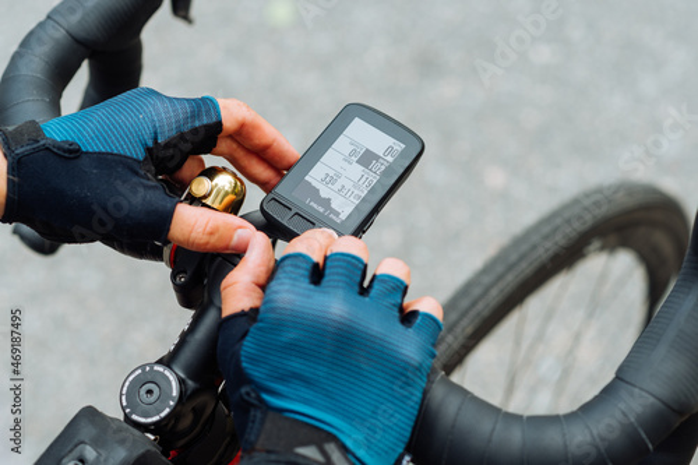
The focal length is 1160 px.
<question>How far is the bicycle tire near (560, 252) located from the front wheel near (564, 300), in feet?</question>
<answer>1.1ft.</answer>
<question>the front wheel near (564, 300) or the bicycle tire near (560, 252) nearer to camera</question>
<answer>The bicycle tire.</answer>
